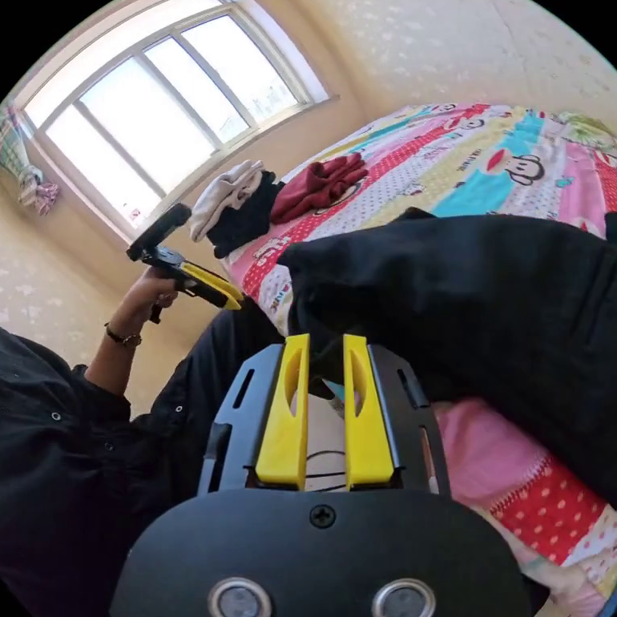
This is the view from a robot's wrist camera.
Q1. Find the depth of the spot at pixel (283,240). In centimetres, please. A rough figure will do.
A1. 70 centimetres

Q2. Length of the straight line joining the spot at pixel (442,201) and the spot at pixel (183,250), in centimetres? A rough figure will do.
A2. 174 centimetres

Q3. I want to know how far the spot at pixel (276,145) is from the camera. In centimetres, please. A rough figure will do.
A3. 163 centimetres

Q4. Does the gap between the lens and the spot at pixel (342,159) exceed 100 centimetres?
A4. No

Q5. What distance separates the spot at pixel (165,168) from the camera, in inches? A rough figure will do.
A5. 59 inches

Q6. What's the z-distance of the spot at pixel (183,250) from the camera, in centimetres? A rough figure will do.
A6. 161 centimetres

